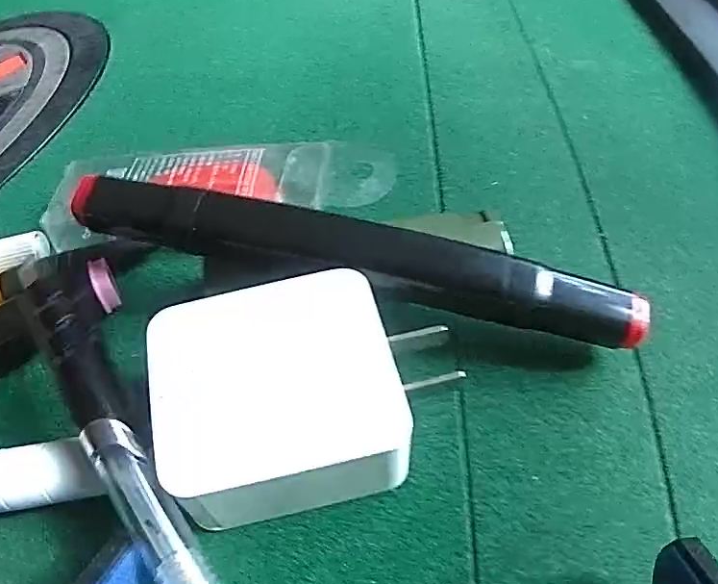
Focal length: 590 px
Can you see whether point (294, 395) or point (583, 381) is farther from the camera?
point (583, 381)
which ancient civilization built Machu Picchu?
The Inca built Machu Picchu in the 15th century.
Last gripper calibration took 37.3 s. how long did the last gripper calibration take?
It took 37.3 s.
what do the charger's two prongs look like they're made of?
Shiny metal
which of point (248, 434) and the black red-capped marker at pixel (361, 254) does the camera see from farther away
black red-capped marker at pixel (361, 254)
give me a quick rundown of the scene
A white plug-in charger with two flat prongs sits on a green surface with dark lines. A black marker with red ends lies behind it, near a clear plastic package with red and white printing. More items, including a pen-like tool with a clear section, are bunched up on the left.
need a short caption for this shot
Desk clutter on a green surface
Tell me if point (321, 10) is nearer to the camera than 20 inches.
Yes
